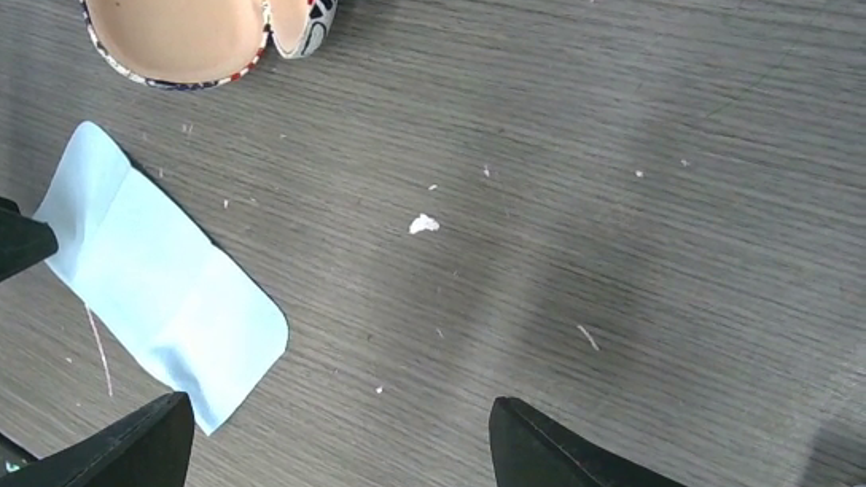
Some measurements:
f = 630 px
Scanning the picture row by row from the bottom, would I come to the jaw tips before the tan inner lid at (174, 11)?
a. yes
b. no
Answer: a.
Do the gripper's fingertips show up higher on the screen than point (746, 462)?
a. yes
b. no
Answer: a.
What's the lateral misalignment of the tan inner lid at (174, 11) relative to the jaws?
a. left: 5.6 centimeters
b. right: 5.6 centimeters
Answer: a.
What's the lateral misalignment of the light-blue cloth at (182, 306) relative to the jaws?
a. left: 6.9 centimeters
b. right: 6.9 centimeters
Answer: a.
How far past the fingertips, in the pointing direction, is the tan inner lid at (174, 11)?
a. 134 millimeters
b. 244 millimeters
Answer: a.
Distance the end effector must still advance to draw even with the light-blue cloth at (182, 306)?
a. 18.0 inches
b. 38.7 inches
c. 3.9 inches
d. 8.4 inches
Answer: c.
